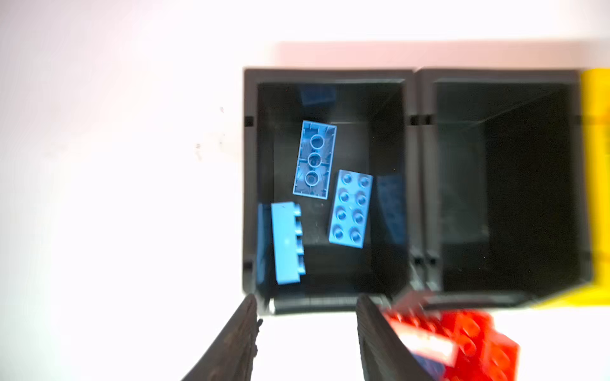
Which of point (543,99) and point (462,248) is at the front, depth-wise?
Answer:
Point (543,99)
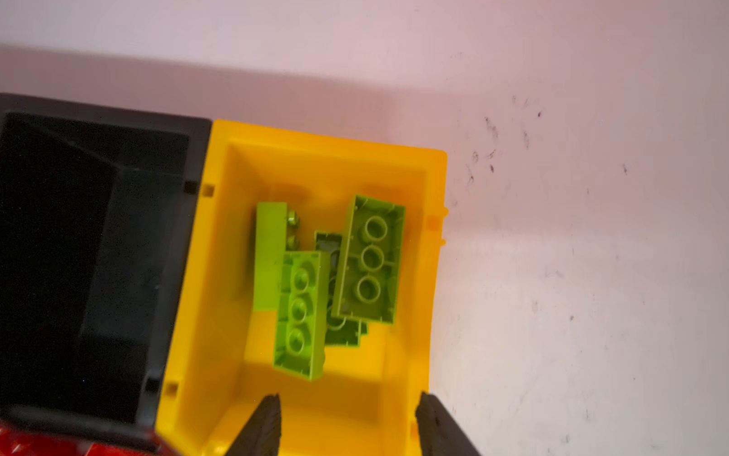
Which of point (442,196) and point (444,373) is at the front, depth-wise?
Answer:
Point (442,196)
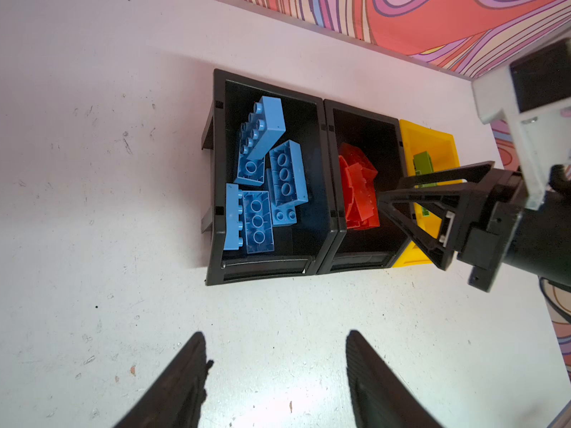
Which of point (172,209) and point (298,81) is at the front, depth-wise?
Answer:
Point (172,209)
